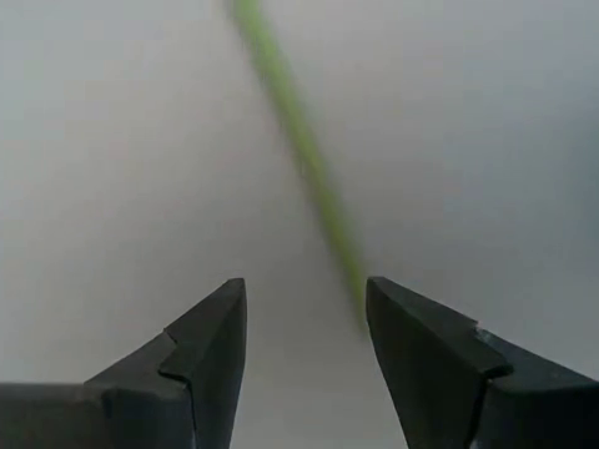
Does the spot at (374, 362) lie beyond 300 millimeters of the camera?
Nope.
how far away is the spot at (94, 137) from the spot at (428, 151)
About 99 millimeters.
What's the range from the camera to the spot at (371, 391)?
About 140 millimeters.
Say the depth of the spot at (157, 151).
About 116 millimeters.
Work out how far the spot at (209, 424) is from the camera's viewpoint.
About 72 millimeters.
